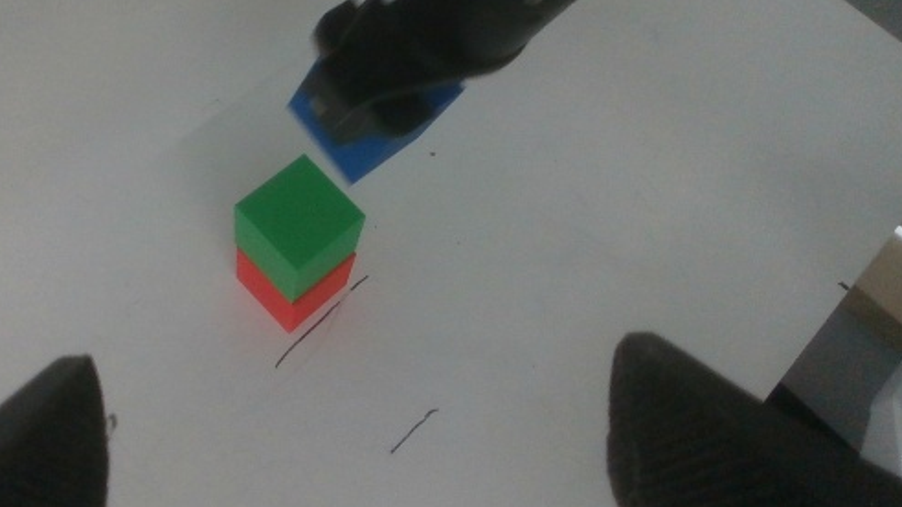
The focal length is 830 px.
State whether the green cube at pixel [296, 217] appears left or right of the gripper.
left
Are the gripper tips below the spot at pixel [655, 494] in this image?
no
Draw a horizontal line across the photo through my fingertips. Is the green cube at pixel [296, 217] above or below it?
above
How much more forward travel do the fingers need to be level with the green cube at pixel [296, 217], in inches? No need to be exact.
11
